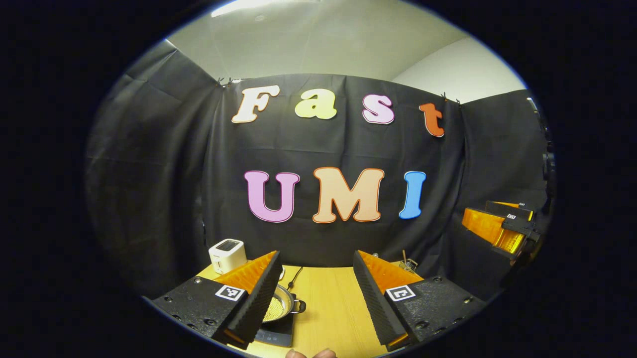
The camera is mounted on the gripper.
1. Judging by depth only, is the point at (235, 279) nearer to the viewer than the point at (316, 152)? True or false?
true
2. Depth estimate for the white toaster located at (227, 255), please. In mm, please. Answer in a sentence.
The camera is separated from the white toaster located at (227, 255) by 595 millimetres.
3. Is the point at (305, 282) further away from the camera than the point at (414, 253)? True or false?
false
